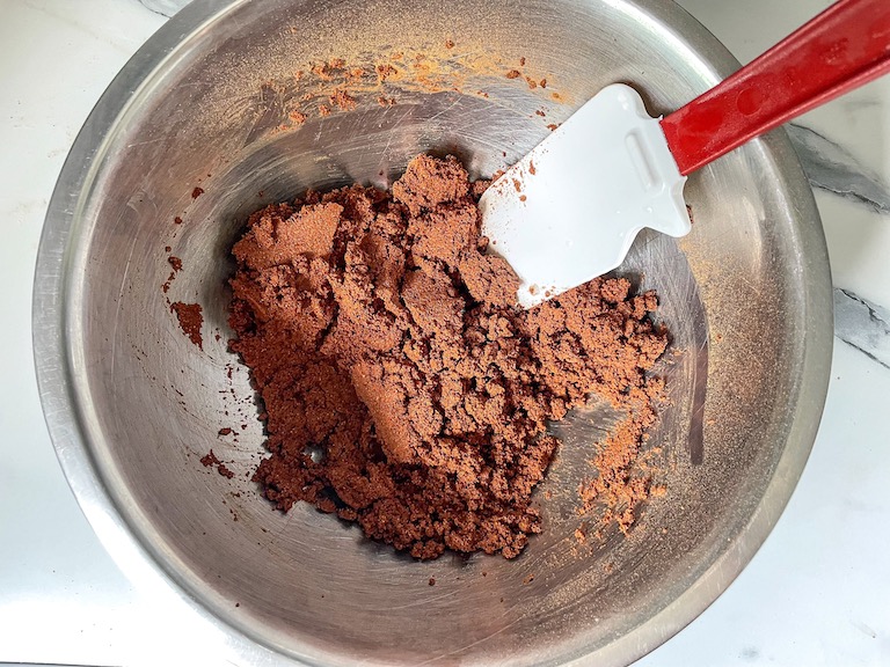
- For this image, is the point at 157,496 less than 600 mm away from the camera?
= Yes.
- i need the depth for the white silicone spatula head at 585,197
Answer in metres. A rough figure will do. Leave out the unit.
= 0.34
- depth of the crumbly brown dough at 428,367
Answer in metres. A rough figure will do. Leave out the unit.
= 0.37
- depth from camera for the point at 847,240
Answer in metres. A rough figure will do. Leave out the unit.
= 0.39
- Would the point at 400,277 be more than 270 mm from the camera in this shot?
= Yes.
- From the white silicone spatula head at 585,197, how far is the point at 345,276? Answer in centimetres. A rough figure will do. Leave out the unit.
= 9
